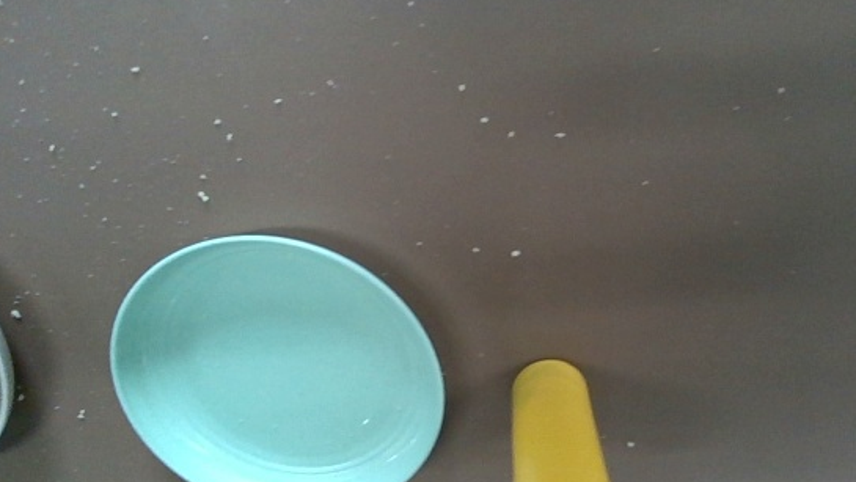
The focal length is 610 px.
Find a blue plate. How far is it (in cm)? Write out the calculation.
Location: (277, 376)
Opposite edges: (114, 330), (441, 420)
Span in the image = sqrt((441 - 114)^2 + (420 - 330)^2) = 339 px
Actual span ≈ 19.6 cm
Distance = focal length * actual span / span in the image = 610 * 19.6 / 339 = 35.3 cm
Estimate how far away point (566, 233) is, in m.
0.347
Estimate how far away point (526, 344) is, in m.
0.378
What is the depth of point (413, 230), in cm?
34.7
